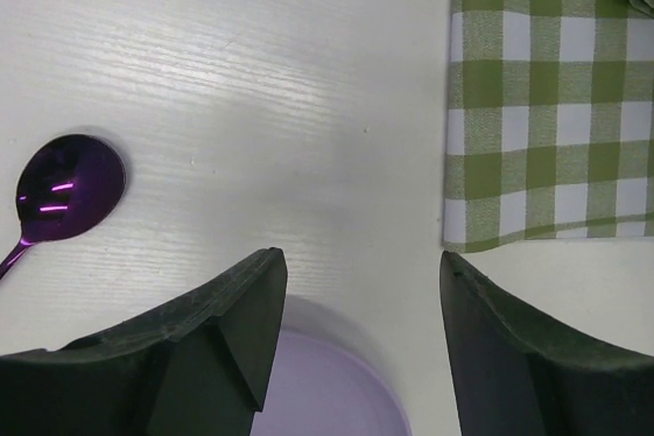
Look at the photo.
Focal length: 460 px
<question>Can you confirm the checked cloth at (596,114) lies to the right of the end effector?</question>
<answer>Yes.</answer>
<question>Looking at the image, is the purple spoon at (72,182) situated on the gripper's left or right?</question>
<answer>Pretty sure it's left.</answer>
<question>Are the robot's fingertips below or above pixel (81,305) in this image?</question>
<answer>In the image, the robot's fingertips are above pixel (81,305).</answer>
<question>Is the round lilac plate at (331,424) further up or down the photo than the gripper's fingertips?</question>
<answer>The round lilac plate at (331,424) is further down in the photo.</answer>
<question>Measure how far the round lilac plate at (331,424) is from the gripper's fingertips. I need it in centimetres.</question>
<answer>17.2 centimetres from the fingertips.</answer>
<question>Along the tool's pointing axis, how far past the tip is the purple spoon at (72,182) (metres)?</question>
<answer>The purple spoon at (72,182) is 0.052 metres ahead.</answer>
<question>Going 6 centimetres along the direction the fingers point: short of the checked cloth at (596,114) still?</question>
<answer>Yes.</answer>
